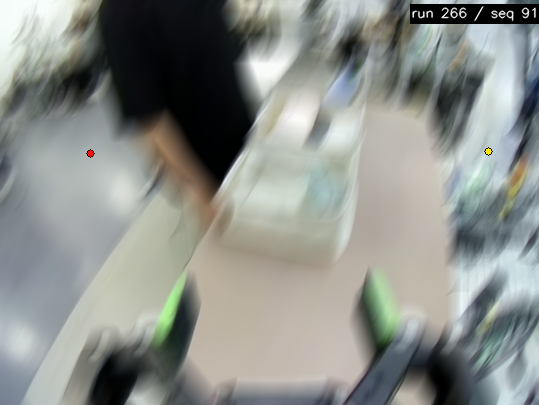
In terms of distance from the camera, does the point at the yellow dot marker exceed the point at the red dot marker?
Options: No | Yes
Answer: No
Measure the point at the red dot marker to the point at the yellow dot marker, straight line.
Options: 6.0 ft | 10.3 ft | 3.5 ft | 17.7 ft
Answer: 10.3 ft
